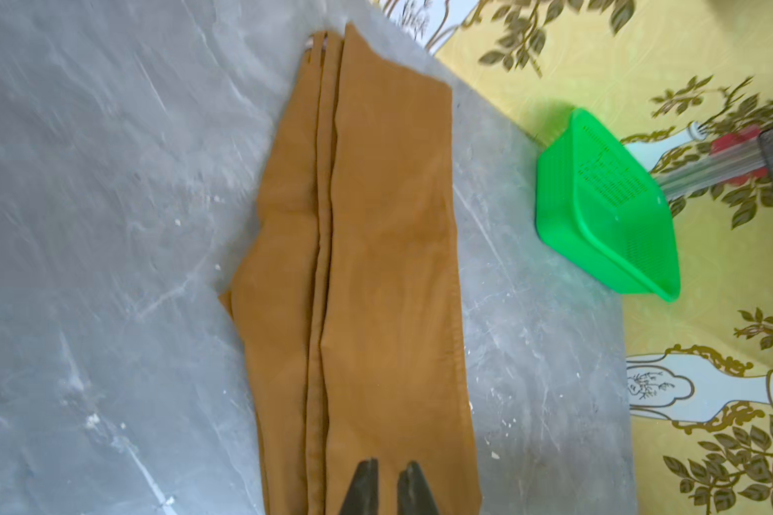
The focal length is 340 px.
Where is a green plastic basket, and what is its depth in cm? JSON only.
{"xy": [606, 221], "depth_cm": 74.9}
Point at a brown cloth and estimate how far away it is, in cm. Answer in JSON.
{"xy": [342, 304], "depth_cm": 34.1}
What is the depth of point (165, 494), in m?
0.264
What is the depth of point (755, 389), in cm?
58.3
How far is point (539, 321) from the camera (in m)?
0.572
